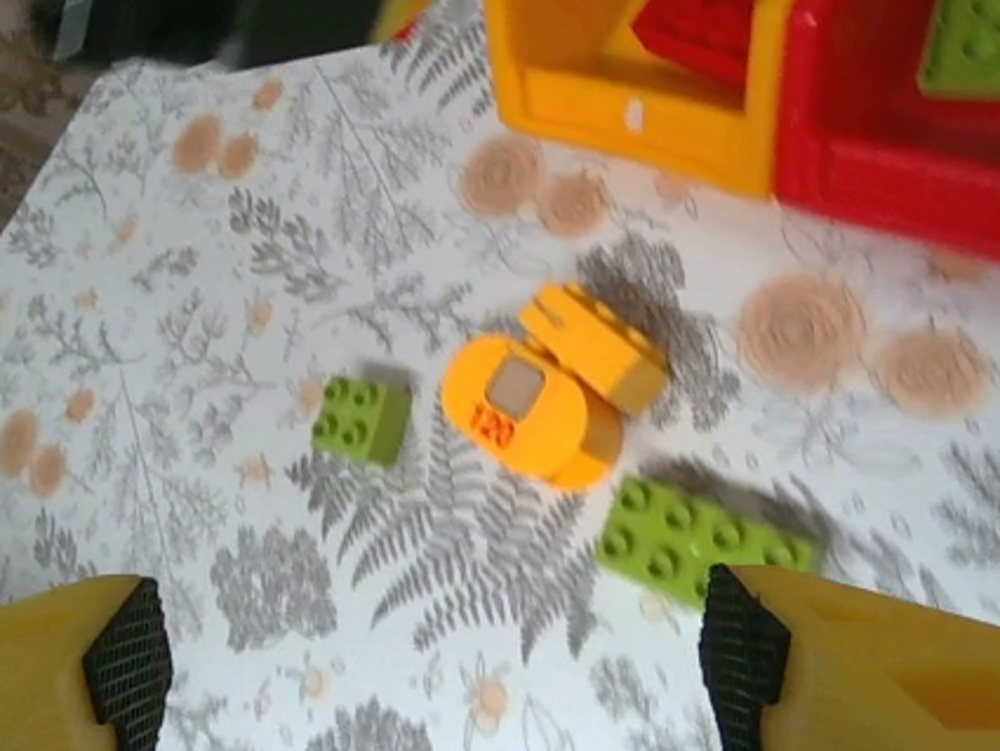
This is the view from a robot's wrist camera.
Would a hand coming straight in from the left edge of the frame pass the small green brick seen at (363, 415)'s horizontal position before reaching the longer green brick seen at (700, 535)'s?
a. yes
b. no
a
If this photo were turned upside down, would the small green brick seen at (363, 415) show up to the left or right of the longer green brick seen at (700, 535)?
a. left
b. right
b
